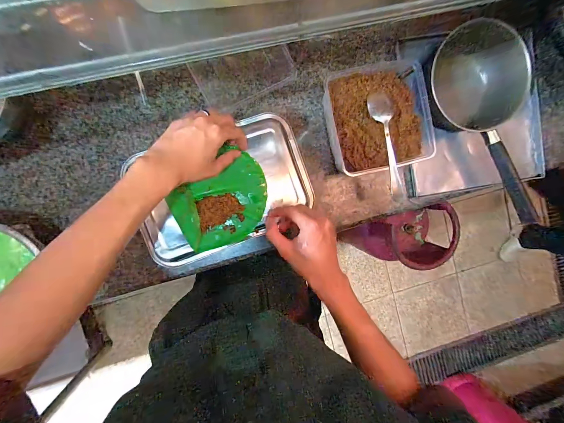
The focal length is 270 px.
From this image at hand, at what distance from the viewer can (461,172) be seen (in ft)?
1.792

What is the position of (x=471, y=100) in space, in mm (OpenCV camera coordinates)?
(376, -219, 521)

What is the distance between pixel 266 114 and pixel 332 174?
16.5 centimetres

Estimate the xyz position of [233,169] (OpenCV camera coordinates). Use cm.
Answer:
(-7.9, -6.8, 43.0)

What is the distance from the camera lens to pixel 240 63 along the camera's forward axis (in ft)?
1.510

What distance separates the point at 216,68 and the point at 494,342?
5.950 feet

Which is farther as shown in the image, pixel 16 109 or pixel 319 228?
pixel 16 109

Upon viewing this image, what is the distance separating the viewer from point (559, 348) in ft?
4.052

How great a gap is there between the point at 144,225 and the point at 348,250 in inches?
48.56

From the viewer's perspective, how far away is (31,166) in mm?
438

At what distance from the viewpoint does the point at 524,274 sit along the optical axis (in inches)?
65.97

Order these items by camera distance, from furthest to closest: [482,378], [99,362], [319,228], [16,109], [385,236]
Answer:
1. [482,378]
2. [99,362]
3. [385,236]
4. [16,109]
5. [319,228]

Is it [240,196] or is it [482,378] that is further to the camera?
[482,378]

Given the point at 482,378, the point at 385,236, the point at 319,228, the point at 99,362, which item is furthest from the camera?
the point at 482,378

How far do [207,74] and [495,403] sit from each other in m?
2.014

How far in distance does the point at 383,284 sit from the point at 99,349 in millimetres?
1488

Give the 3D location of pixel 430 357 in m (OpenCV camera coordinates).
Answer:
(0.862, 0.845, 1.566)

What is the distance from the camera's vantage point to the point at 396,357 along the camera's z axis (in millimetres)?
366

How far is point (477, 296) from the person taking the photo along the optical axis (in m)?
1.639

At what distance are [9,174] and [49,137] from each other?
0.289ft

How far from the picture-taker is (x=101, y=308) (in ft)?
4.293

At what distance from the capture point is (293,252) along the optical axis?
39.1cm

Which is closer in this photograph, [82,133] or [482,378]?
[82,133]
